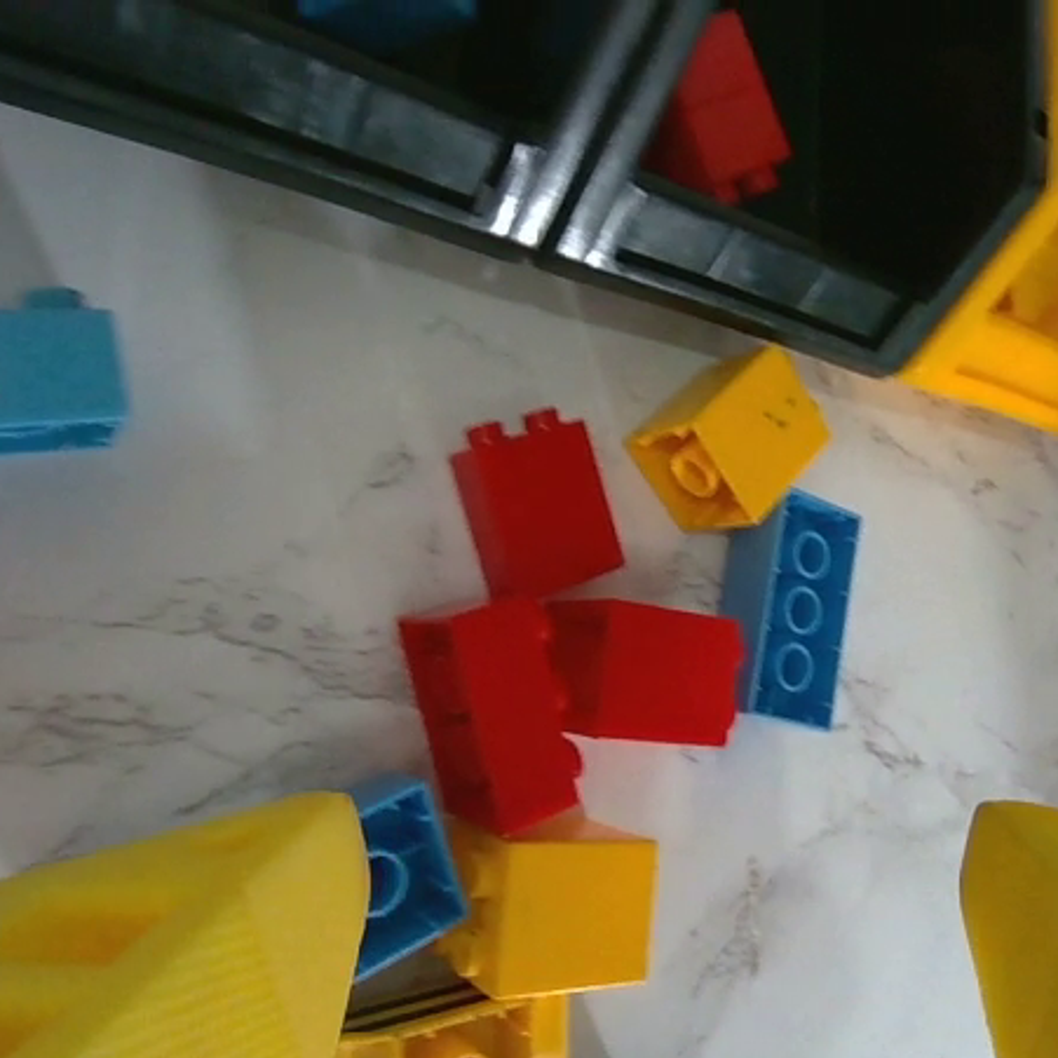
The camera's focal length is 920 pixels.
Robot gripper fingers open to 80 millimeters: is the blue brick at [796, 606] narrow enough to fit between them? yep
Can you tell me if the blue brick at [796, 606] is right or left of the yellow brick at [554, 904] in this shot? right
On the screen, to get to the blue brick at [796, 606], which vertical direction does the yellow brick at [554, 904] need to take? up
